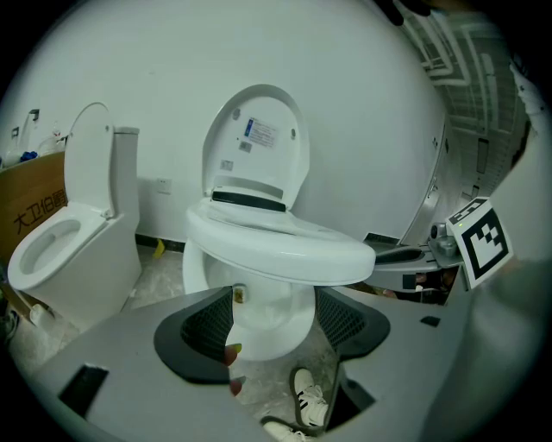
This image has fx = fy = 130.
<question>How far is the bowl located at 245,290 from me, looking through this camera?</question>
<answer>approx. 523 mm</answer>
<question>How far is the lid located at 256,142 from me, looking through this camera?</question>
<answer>approx. 499 mm</answer>
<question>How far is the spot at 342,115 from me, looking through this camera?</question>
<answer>approx. 588 mm</answer>
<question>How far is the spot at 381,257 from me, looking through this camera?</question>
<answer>approx. 162 mm</answer>
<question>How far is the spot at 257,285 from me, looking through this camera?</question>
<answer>approx. 494 mm</answer>
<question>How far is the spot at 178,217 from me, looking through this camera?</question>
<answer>approx. 659 mm</answer>
